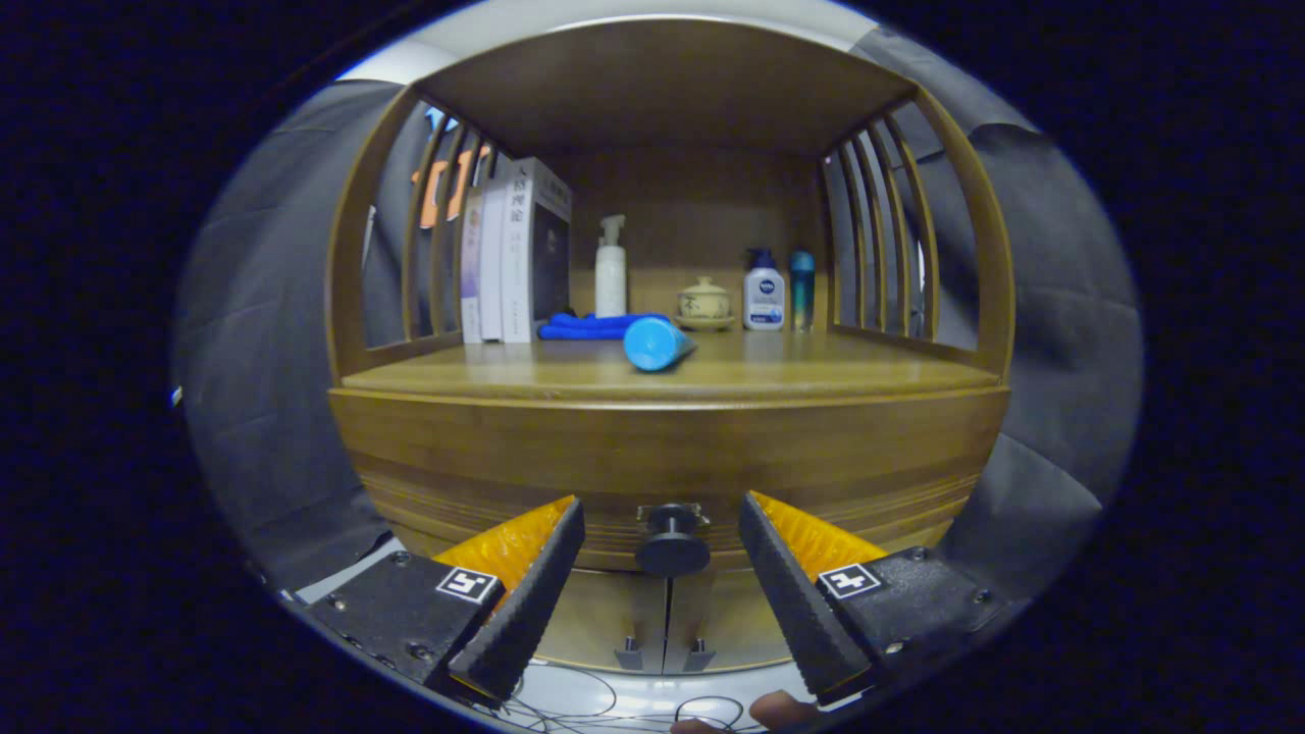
Could you work out the distance between the light-blue cylinder seen at (659,343) and the blue cloth seen at (564,327)?
Answer:
22.0 centimetres
For the light-blue cylinder seen at (659,343), is its width over 7 centimetres?
Answer:
nope
From the camera, how far is the blue cloth seen at (564,327)?
Answer:
37.3 centimetres
distance from camera to the white lotion bottle seen at (609,263)?
Answer:
44.2 centimetres
